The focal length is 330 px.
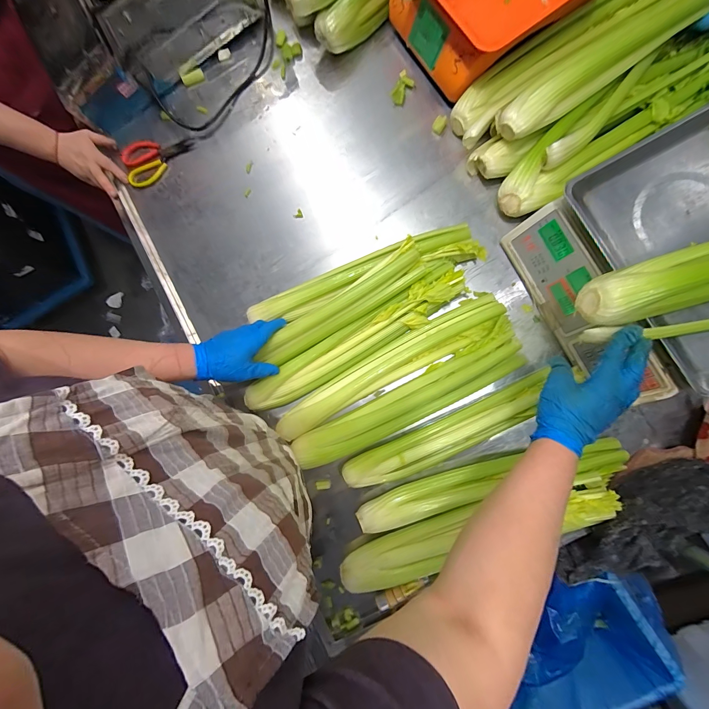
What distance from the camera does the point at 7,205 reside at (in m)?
1.315

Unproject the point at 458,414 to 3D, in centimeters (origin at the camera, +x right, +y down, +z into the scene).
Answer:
(17.2, 9.9, 53.6)

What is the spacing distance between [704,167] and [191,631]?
0.755 metres

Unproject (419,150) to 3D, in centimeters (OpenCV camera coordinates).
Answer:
(12.4, -39.1, 62.4)

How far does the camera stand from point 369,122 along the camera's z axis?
2.060ft

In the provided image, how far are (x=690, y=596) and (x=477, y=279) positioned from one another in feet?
4.877

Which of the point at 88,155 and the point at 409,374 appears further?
the point at 88,155

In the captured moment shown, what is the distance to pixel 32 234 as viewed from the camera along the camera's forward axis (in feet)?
4.431

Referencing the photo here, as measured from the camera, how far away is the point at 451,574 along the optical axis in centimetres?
30.8

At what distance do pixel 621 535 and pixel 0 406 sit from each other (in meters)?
0.686

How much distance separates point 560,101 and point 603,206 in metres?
0.178

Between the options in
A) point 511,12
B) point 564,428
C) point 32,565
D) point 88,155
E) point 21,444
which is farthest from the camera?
point 88,155

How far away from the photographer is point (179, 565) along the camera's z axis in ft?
0.646

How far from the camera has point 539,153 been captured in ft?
1.692

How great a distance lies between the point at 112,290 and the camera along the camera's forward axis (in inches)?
62.90

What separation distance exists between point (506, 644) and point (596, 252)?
0.501 m

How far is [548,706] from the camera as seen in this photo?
1.034 meters

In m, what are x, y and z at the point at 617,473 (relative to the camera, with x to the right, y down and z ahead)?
(0.421, 0.190, 0.520)

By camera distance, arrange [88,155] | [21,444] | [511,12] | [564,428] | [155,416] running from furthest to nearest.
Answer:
1. [88,155]
2. [511,12]
3. [564,428]
4. [155,416]
5. [21,444]

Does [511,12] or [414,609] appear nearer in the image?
[414,609]

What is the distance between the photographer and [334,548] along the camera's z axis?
1.968 ft

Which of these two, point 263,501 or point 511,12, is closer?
point 263,501

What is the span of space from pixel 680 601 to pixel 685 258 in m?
1.461
